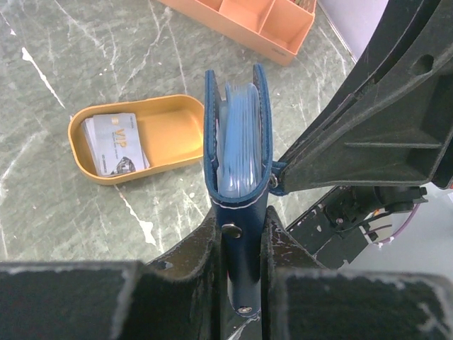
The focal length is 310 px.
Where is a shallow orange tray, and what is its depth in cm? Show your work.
Location: (170, 113)
Opposite edges: (133, 102), (143, 176)
Apparent size = sqrt((143 - 133)**2 + (176 - 102)**2) = 75 px
Actual size ~ 10.8 cm
Distance = focal length * actual size / apparent size = 310 * 10.8 / 75 = 44.6 cm
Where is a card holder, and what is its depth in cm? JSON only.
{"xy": [239, 210], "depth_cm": 9.0}
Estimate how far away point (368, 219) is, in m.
0.583
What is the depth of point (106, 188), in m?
0.419
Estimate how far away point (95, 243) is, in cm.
39.6
